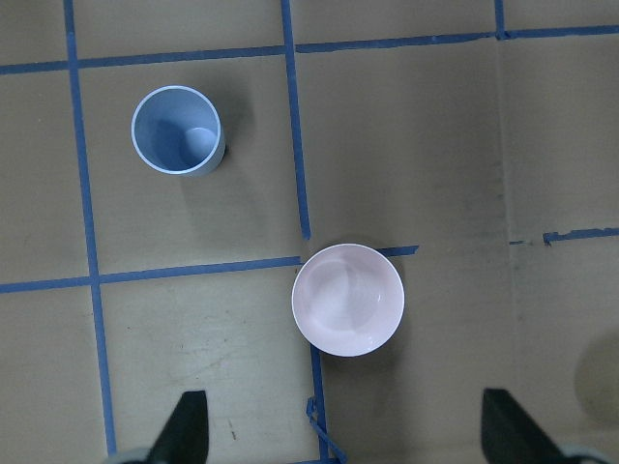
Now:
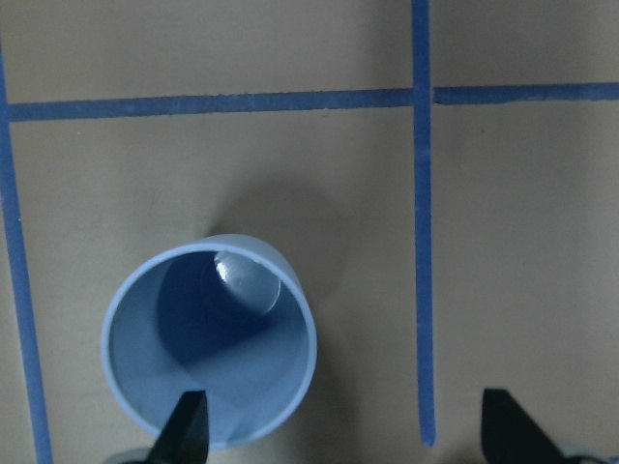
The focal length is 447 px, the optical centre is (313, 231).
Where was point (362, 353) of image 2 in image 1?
[266, 187]
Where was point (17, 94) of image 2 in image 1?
[83, 54]
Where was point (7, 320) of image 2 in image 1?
[74, 173]
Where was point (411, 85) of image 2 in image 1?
[283, 43]
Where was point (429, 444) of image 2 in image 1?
[307, 238]
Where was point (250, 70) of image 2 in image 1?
[200, 39]
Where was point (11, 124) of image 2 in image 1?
[78, 69]
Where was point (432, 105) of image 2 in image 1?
[295, 53]
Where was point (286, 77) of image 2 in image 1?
[219, 42]
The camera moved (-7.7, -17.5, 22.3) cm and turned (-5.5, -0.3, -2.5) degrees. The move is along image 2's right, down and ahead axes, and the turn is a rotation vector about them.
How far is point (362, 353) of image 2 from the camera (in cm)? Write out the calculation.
Match in image 1: (266, 187)
Lens distortion: small
Without the rotation = (266, 187) rotated by (5.5, 0.3, 2.5) degrees = (271, 141)
Disparity in y = 141 - 353 = -212 px
Pixels from centre = 141 - 231 = -90 px
Depth = (focal length * move down - pixels from centre * move ahead) / disparity = (447 * (-17.5) - (-90) * 22.3) / (-212) = (-7822.5 - (-2007)) / (-212) = -5815.5 / (-212) = 27.4 cm
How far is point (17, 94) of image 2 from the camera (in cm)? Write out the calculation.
Match in image 1: (83, 54)
Lens distortion: small
Without the rotation = (83, 54) rotated by (5.5, 0.3, 2.5) degrees = (85, -8)
Disparity in y = -8 - 94 = -102 px
Pixels from centre = -8 - 231 = -239 px
Depth = (focal length * move down - pixels from centre * move ahead) / disparity = (447 * (-17.5) - (-239) * 22.3) / (-102) = (-7822.5 - (-5329.7)) / (-102) = -2492.8 / (-102) = 24.4 cm
